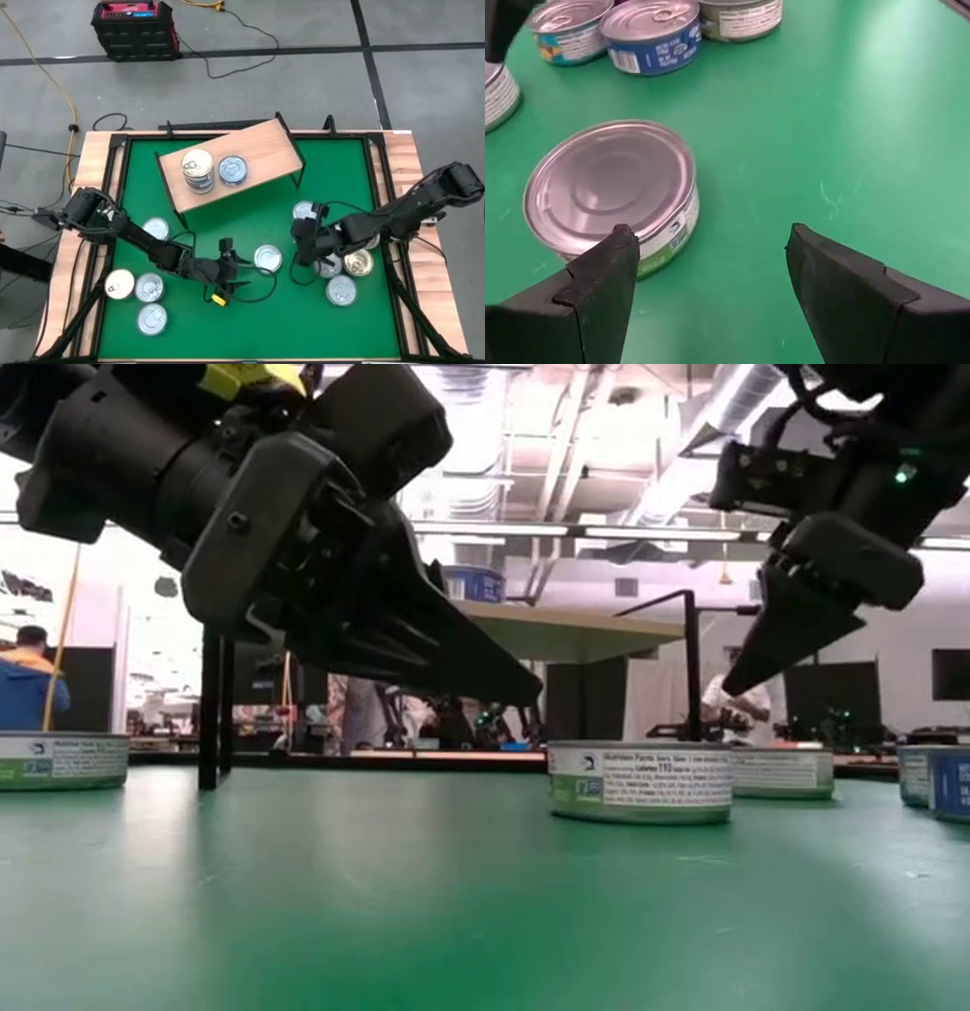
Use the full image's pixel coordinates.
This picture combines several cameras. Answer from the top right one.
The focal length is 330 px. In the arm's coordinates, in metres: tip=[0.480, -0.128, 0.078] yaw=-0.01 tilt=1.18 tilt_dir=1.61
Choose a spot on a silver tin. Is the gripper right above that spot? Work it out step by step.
Silver tin: at (611, 192)
Where the gripper would land: (718, 315)
Gap right in the image ≈ -0.043 m
Gap up in the image ≈ 0.039 m
Image right, in the arm's axes = (cos(yaw), sin(yaw)) = (cos(-0.01), sin(-0.01)) = (1.000, -0.010)
Image up, in the arm's axes = (-sin(yaw), cos(yaw)) = (0.010, 1.000)
Move = gap right * image right + gap up * image up = -0.043 * (1.000, -0.010) + 0.039 * (0.010, 1.000) = (-0.043, 0.039) m
Goal = tip + move = (0.480, -0.128) + (-0.043, 0.039) = (0.437, -0.089) m
Length of the move = sqrt((-0.043)^2 + 0.039^2) = 0.058 m
Lined up (within 0.02 m)? 0.058 >= 0.02, so no
